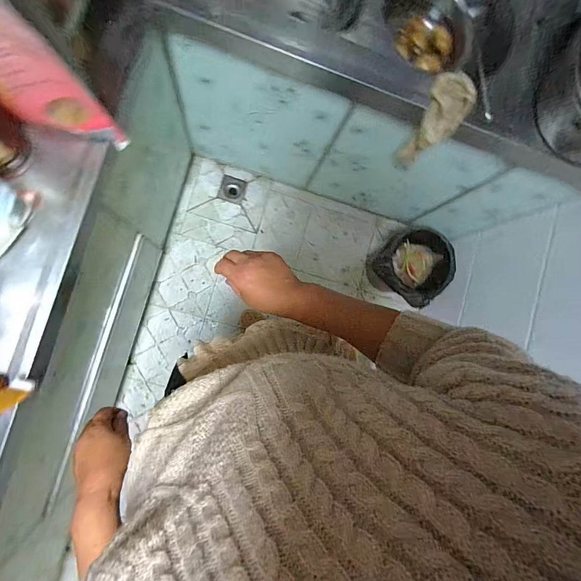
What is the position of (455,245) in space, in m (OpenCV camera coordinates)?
(0.598, -0.162, 1.204)

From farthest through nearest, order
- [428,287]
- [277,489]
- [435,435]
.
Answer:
[428,287]
[277,489]
[435,435]

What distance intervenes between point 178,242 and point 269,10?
81.1cm

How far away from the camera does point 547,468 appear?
148mm

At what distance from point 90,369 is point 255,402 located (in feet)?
2.61

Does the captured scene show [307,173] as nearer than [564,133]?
No

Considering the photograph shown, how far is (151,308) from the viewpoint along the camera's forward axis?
4.255ft

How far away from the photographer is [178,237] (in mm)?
1322

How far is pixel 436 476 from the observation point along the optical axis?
0.16 metres

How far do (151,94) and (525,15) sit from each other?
2.878 feet

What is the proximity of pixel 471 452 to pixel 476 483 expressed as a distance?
0.02 metres

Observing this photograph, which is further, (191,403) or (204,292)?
(204,292)

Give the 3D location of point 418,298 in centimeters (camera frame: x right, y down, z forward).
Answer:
(49.1, 3.3, 127.1)

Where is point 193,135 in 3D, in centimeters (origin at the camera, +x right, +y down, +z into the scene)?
(-32.3, -51.5, 110.1)

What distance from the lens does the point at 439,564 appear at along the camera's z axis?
137 millimetres

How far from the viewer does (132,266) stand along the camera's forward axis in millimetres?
948

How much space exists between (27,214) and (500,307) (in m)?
1.27

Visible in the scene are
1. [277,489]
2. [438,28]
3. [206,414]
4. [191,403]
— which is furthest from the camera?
[438,28]

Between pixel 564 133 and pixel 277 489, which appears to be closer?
pixel 277 489

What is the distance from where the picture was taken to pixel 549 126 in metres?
0.70

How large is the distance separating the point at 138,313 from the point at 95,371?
10.83 inches

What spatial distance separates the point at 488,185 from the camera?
1.01 meters

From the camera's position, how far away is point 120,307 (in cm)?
94.3
